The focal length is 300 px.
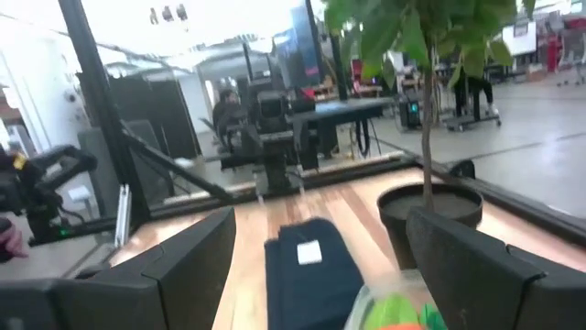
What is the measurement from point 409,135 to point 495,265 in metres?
4.865

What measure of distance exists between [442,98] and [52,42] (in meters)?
5.347

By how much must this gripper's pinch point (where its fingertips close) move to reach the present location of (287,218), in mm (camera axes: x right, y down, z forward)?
(-24, 91, 522)

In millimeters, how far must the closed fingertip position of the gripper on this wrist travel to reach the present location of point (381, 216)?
283

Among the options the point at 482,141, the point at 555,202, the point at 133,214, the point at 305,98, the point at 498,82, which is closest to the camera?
the point at 133,214

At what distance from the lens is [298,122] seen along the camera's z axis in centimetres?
58.6

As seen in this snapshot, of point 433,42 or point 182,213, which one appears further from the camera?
point 182,213

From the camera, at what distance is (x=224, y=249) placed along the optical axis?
0.303 ft

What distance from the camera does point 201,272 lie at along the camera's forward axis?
0.076 metres

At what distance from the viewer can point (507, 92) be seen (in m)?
5.582

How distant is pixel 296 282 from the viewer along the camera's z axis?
40.0cm

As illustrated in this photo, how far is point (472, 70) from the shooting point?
29.2 centimetres

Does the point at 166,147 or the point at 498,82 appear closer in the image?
the point at 166,147

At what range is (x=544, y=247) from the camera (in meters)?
0.392

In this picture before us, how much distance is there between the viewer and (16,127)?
10.581 feet

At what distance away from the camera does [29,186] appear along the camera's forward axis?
0.689 m

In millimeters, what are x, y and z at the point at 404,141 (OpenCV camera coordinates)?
(1562, -356, 4215)

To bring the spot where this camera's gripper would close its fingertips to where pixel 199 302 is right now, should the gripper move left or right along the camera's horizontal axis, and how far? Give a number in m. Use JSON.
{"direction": "left", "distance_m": 0.035}

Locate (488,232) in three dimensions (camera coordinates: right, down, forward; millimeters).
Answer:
(295, 99, 447)

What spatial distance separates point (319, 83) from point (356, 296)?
2.923 ft

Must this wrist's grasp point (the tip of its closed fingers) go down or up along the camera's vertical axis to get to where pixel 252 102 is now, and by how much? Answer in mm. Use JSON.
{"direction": "up", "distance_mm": 153}

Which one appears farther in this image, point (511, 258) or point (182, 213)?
point (182, 213)

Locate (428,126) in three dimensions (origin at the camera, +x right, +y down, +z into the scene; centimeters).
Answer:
(15.3, -4.6, 33.9)

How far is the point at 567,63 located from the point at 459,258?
266.70 inches

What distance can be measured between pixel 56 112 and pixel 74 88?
370 millimetres

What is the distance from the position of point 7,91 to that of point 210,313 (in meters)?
4.329

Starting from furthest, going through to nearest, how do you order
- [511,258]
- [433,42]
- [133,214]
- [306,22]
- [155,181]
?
[306,22], [155,181], [133,214], [433,42], [511,258]
